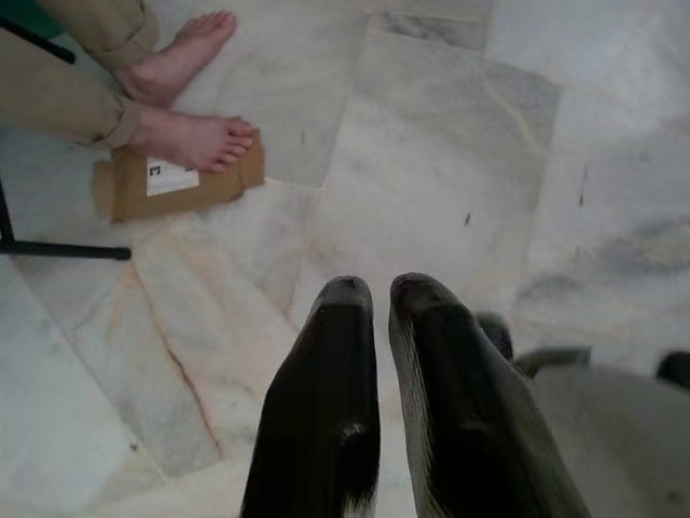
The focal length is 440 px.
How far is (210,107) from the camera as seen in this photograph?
2.525 feet

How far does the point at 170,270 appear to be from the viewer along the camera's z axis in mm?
753

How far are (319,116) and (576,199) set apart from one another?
42.0 cm

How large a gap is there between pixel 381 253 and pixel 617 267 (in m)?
0.34

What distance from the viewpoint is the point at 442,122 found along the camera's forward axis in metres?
0.69

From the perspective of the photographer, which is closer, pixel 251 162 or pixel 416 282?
pixel 416 282

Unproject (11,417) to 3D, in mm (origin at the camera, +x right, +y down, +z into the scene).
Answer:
(-614, 288, 795)

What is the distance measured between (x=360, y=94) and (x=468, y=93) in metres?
0.17

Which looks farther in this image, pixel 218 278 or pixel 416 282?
pixel 218 278

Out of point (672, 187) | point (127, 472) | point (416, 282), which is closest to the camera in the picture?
point (416, 282)

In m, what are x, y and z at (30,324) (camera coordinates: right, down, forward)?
(-0.591, 0.121, 0.810)

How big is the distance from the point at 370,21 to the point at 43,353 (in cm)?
82.8

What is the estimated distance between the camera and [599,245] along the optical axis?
62.5cm

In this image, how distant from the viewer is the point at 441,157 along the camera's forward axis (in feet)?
2.23

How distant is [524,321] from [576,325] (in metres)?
0.07

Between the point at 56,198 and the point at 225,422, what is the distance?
54.1 centimetres

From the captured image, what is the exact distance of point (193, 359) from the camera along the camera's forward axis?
72.7 centimetres

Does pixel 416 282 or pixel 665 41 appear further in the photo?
pixel 665 41

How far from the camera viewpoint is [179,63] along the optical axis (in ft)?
2.42

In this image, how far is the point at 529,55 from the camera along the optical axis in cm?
67.5

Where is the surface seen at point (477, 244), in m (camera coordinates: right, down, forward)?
(0.194, -0.022, 0.654)

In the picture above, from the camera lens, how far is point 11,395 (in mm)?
800

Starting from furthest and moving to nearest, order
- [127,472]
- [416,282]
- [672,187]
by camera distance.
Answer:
[127,472], [672,187], [416,282]
